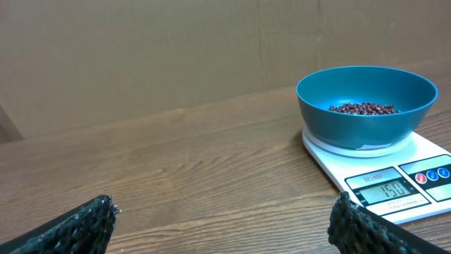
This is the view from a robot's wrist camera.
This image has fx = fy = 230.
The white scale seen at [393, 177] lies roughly 274 millimetres from the fingertips.
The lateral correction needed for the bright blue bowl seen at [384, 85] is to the right.
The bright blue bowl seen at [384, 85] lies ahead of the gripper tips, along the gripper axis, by 280 millimetres.
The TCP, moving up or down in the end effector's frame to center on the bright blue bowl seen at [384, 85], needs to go 26 millimetres down.
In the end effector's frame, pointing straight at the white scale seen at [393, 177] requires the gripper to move down.
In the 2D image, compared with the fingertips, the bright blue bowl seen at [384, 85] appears higher.
